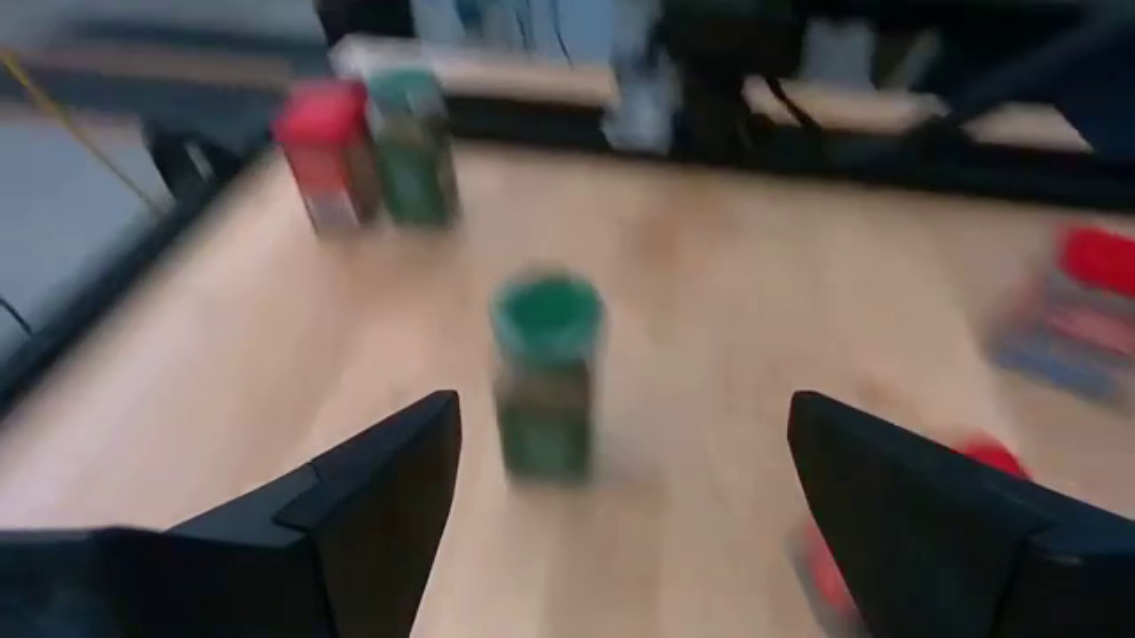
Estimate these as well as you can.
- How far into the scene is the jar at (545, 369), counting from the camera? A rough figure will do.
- About 9 inches
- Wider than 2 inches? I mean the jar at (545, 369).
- No
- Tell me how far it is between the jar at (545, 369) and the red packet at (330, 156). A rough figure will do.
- About 10 inches
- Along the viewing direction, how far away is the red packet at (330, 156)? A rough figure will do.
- About 14 inches
